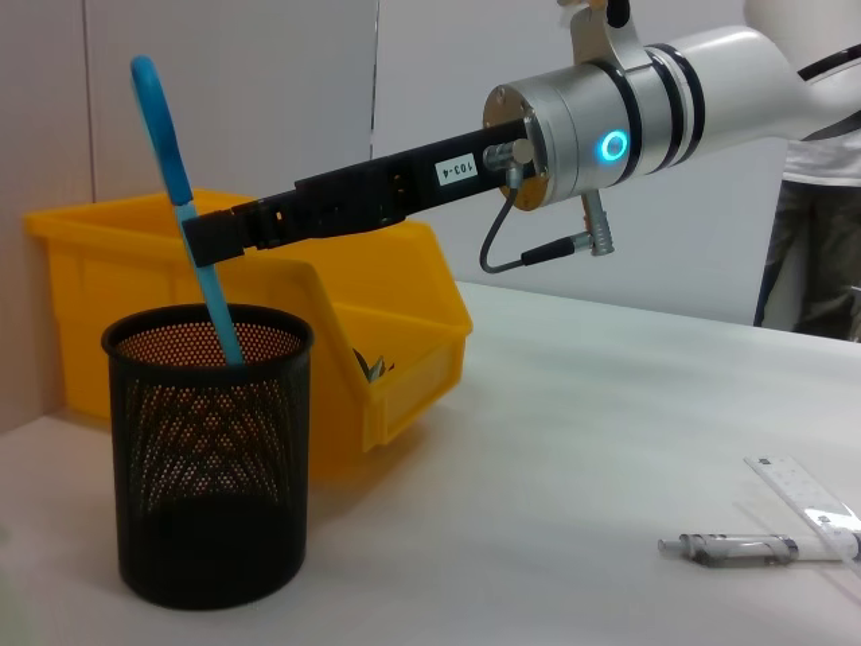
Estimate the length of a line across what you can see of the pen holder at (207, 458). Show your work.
Actual size ≈ 7.5 cm
Edge pixels: (113, 456), (307, 456)
Size in the image = 307 - 113 = 194 px
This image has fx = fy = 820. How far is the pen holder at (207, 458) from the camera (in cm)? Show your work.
Distance from the camera = focal length × actual size / size in the image = 820 × 7.5 / 194 = 31.7 cm
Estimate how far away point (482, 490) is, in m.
0.434
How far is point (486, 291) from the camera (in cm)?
82.5
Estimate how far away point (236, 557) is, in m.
0.325
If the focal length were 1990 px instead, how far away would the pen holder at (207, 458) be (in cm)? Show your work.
Distance from the camera = focal length × actual size / size in the image = 1990 × 7.5 / 194 = 76.9 cm
